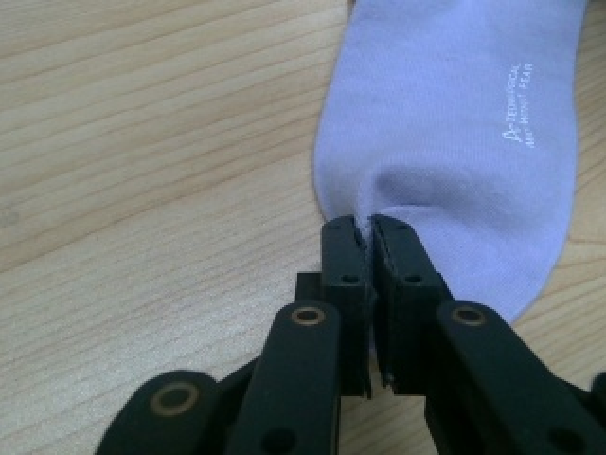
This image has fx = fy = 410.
Input: Which of point 171,122 or the lilac sock @ 459,143 is the shorter distance from the camera?
Output: The nearer one is the lilac sock @ 459,143.
Input: Please report the distance between the lens and point 392,76. No need to be exact.
Output: Its depth is about 126 mm.
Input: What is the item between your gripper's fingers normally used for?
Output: It is a sock, worn on the foot to keep it warm and comfortable.
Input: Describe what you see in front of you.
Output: A black gripper is pinching a light purple sock with small white printing on it, over a light wood-grain surface.
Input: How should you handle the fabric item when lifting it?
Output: Pinch a fold firmly and lift gently.
